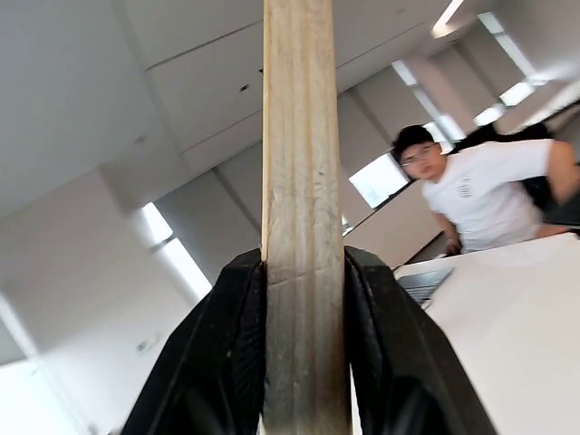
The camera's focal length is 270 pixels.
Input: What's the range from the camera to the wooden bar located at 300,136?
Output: 89 mm
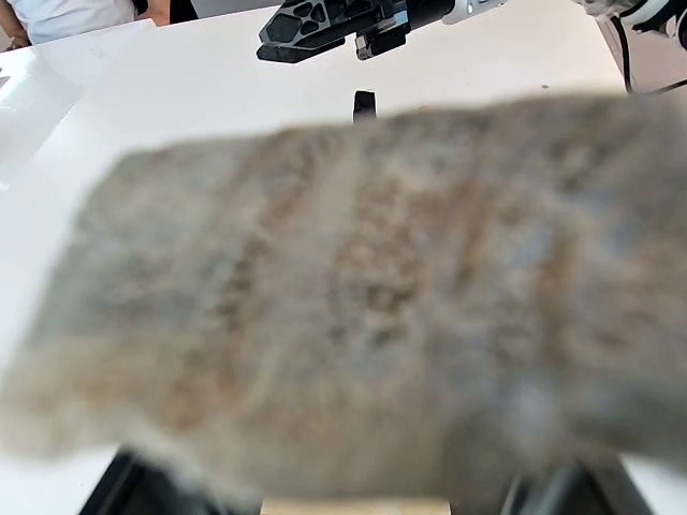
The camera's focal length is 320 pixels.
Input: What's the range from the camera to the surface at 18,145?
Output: 506 mm
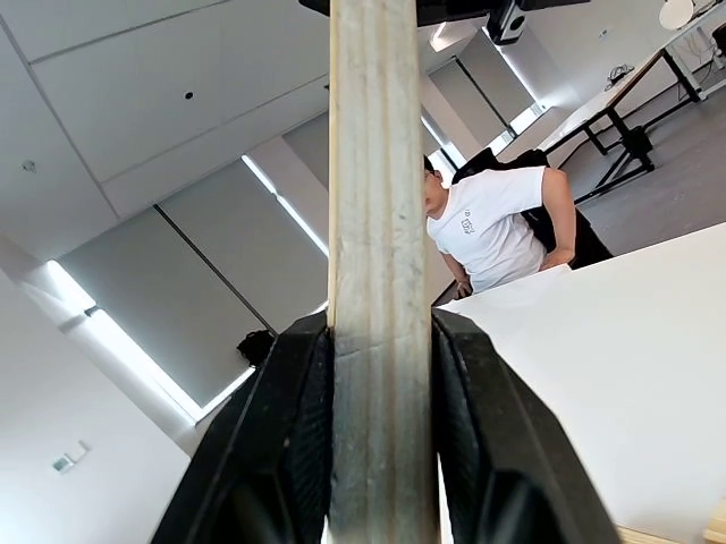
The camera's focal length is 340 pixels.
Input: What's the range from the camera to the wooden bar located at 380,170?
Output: 88 mm
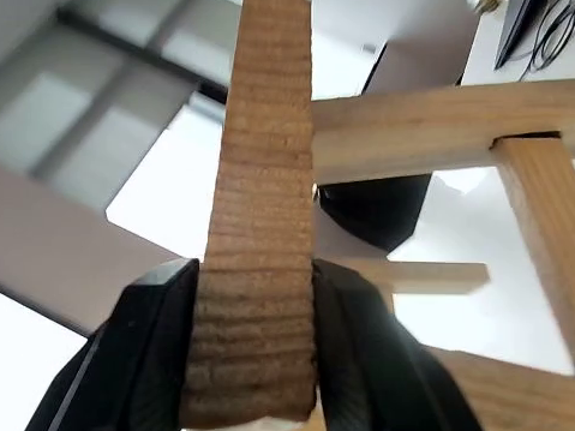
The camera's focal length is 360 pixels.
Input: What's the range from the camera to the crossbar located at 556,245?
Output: 122 mm
